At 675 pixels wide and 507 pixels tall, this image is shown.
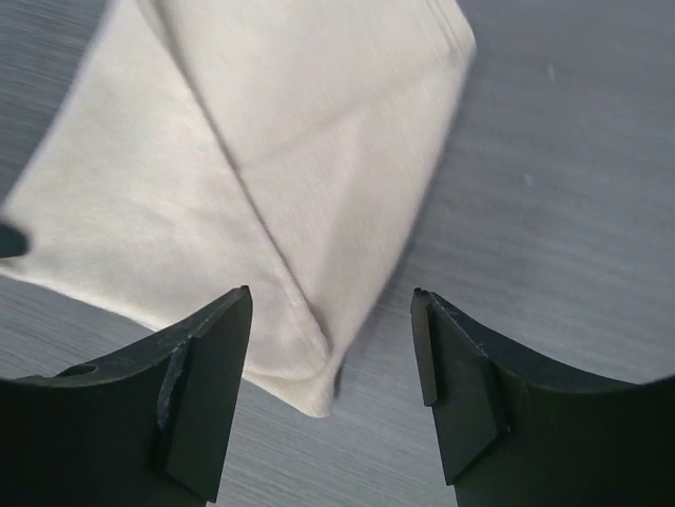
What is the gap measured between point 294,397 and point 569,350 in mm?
165

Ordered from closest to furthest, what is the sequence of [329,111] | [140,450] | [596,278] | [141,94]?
1. [140,450]
2. [596,278]
3. [329,111]
4. [141,94]

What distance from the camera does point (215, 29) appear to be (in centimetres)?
27.6

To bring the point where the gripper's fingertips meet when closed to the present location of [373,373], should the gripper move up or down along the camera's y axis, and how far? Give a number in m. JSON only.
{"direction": "down", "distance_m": 0.055}

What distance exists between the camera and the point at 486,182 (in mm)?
243

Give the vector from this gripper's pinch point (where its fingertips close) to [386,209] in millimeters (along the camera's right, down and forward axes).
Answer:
(32, -44, 104)

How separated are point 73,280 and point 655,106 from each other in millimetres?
386

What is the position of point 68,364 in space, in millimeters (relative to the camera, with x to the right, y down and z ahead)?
(-193, 80, 291)

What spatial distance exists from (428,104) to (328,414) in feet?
0.657

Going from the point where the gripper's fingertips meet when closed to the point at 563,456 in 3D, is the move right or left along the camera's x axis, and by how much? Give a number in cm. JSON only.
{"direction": "right", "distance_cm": 3.4}

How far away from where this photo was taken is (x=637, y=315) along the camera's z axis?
0.227m

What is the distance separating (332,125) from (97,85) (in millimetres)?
176

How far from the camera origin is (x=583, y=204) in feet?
0.767

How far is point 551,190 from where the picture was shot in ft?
0.777

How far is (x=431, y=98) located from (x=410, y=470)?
8.83 inches

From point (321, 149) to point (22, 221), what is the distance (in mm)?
230

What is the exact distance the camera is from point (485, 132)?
9.62 inches

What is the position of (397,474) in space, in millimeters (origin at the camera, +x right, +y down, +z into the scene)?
(35, 133, 247)

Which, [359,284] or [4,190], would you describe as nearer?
[359,284]

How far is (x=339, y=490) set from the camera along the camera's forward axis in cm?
25.4

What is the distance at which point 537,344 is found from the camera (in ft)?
0.774

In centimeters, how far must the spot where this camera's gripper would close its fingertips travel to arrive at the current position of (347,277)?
10.8

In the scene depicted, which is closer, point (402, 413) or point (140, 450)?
point (140, 450)

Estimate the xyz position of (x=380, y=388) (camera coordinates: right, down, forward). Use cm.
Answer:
(2.5, 8.2, 25.1)

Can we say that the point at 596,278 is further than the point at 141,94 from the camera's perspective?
No

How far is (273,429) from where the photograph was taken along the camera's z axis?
0.262 meters

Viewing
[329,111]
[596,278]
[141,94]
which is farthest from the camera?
[141,94]
